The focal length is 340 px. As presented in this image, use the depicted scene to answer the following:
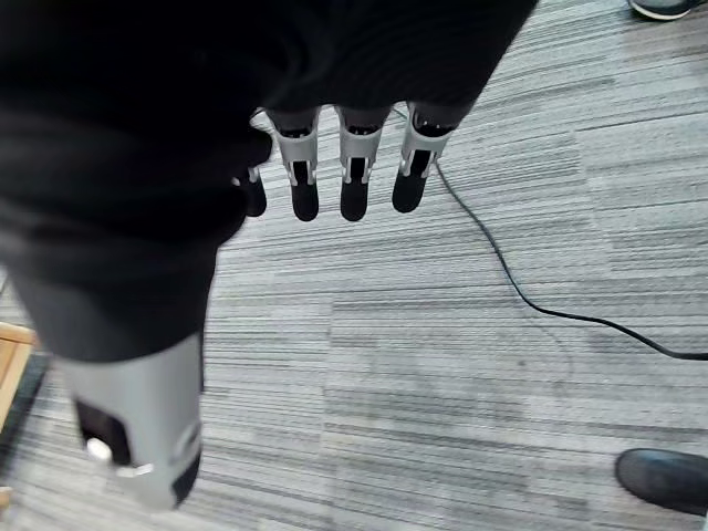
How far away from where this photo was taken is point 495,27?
0.07m

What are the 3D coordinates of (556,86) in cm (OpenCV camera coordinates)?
(38.7, -36.5, 63.7)

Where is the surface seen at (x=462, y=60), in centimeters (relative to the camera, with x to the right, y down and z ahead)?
(2.4, -4.7, 7.2)

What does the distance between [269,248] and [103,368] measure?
26.48 inches

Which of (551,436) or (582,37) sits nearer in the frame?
(551,436)

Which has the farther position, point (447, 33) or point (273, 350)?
point (273, 350)

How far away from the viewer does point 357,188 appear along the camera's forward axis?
0.17 metres

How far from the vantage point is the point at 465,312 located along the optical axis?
21.36 inches

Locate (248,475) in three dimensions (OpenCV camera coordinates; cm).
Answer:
(-15.9, 30.8, 56.4)

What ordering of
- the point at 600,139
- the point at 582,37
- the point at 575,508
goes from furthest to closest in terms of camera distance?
the point at 582,37, the point at 600,139, the point at 575,508

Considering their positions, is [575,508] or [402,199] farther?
[575,508]

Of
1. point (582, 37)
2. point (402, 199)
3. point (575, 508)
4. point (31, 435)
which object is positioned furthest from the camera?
point (31, 435)

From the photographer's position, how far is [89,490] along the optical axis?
0.68 meters

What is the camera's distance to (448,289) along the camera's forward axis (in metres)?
0.56

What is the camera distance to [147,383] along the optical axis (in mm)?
67

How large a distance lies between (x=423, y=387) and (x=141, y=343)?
1.655 feet

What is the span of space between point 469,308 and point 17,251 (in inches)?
21.63

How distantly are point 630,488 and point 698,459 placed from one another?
79 mm

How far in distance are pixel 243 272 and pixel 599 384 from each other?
2.036ft

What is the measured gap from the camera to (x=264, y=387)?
60.6 cm

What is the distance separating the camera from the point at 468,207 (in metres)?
0.61

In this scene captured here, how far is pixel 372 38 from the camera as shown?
0.212ft

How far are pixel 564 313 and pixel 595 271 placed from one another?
0.255 feet
